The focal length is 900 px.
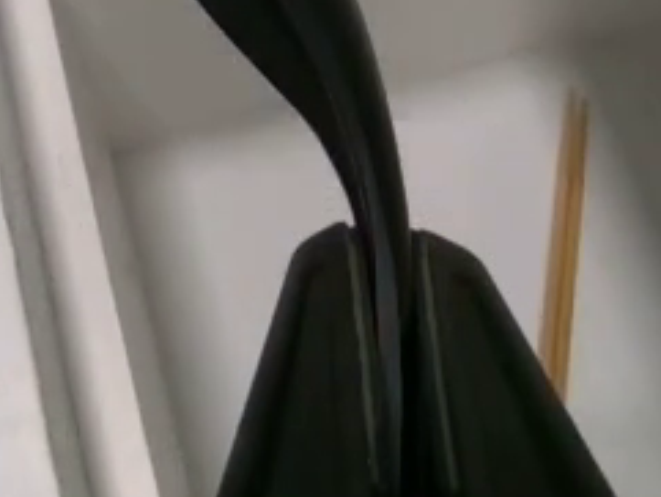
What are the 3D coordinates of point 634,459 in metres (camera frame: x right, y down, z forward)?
(0.135, 0.094, 0.392)

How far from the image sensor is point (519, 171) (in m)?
0.443

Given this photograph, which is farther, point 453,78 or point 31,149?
point 453,78

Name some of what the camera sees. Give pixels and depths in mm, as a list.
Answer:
- drawer (37,286): 251 mm
- wooden chopstick (563,245): 426 mm

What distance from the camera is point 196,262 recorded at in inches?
16.15

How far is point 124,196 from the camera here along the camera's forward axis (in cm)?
41.7

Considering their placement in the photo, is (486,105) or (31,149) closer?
(31,149)

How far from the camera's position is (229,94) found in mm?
412

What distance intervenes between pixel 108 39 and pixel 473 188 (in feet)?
0.606

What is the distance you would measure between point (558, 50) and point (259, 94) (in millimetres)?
161

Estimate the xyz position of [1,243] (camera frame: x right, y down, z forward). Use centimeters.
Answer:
(-8.8, -0.1, 23.8)

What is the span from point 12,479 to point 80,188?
106 mm

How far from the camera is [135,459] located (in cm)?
25.8

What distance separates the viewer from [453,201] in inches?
17.09

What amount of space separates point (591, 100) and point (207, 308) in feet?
0.728

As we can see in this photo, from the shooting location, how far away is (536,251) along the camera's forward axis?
0.427m

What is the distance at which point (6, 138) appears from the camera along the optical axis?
0.269m

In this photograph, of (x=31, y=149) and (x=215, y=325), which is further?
(x=215, y=325)
